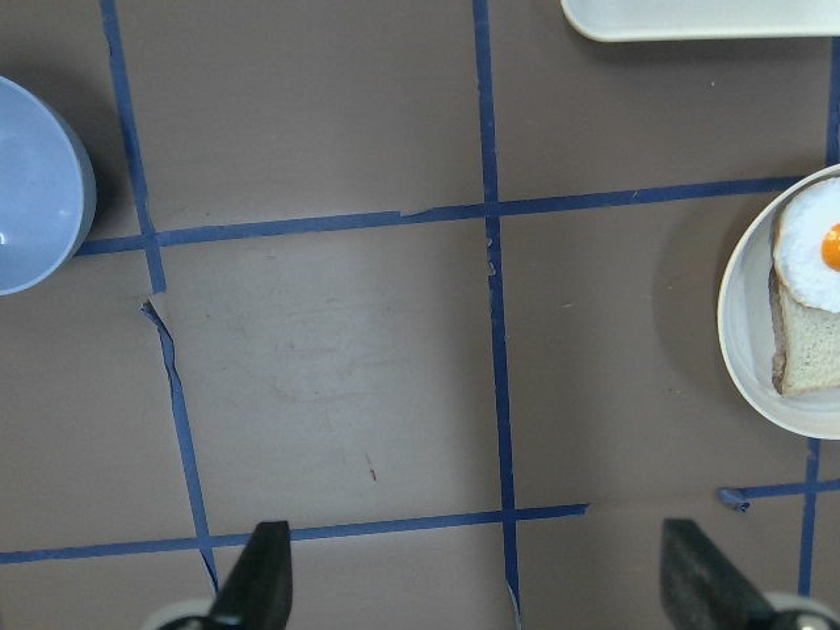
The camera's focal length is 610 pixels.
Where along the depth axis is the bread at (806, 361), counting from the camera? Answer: ~43.5 cm
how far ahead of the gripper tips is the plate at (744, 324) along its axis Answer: ~27.8 cm
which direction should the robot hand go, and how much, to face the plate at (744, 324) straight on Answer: Right 21.8 cm, up 2.3 cm
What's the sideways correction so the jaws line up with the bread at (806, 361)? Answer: Right 26.3 cm
